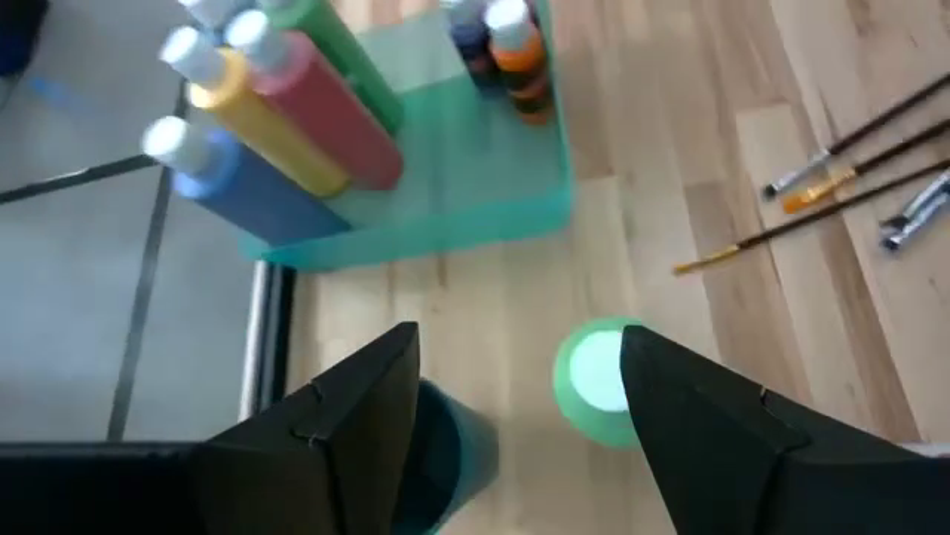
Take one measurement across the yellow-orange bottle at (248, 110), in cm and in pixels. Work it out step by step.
True size ≈ 16.0 cm
Edge pixels: (172, 34), (331, 194)
Apparent size = √((331 − 172)² + (194 − 34)²) = 226 px
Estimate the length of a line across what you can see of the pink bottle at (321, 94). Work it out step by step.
True size ≈ 4.5 cm
Edge pixels: (294, 123), (341, 75)
Apparent size = √((341 − 294)² + (123 − 75)²) = 67 px
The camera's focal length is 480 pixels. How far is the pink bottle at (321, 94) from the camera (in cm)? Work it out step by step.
Distance from the camera = focal length × true size ÷ apparent size = 480 × 4.5 ÷ 67 = 32.2 cm
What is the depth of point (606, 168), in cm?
36.5
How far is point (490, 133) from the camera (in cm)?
40.9
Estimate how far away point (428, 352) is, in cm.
36.3
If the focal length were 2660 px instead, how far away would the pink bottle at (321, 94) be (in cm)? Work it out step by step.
Distance from the camera = focal length × true size ÷ apparent size = 2660 × 4.5 ÷ 67 = 178.7 cm
